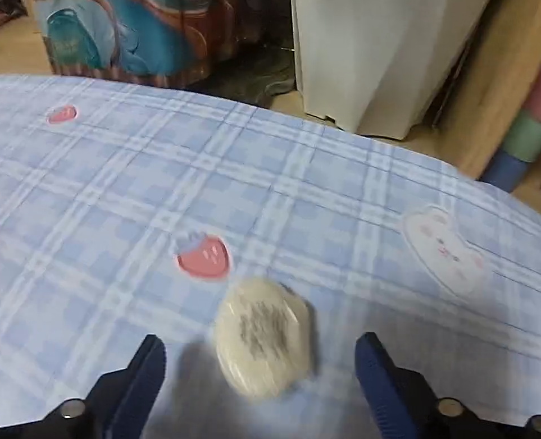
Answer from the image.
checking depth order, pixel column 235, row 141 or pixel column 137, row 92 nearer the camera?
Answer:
Should be pixel column 235, row 141.
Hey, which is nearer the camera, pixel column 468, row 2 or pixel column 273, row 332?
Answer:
Pixel column 273, row 332 is nearer.
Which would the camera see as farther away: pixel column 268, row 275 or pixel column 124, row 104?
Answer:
Probably pixel column 124, row 104.
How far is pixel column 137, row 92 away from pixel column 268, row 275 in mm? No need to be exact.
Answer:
Straight line: 194 mm.
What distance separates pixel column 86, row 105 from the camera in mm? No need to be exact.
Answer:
Roughly 240 mm.
